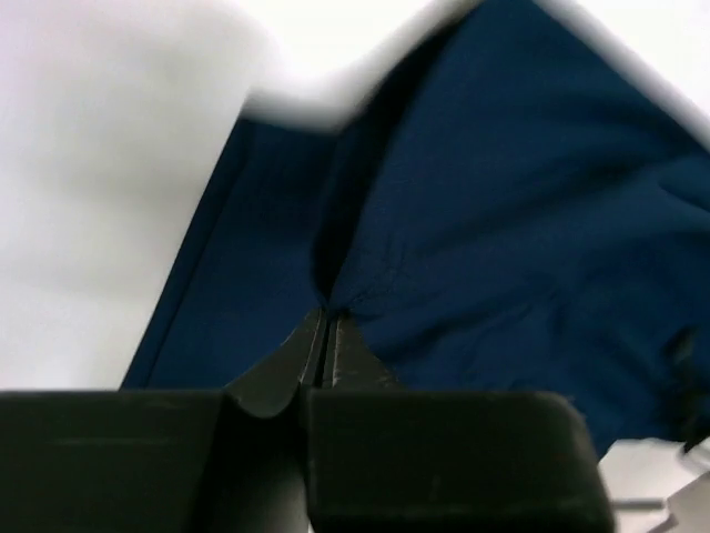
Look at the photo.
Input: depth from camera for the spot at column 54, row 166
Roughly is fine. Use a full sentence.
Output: The distance between the lens and the spot at column 54, row 166 is 8 in.
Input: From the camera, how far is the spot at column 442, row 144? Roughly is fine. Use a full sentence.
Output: From where the picture was taken, the spot at column 442, row 144 is about 9 in away.
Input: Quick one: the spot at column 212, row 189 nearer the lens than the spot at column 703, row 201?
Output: Yes
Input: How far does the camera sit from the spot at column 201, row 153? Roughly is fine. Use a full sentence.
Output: The camera's distance to the spot at column 201, row 153 comes out to 8 in.
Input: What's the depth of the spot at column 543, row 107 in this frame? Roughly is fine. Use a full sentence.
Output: From where the picture was taken, the spot at column 543, row 107 is about 9 in away.
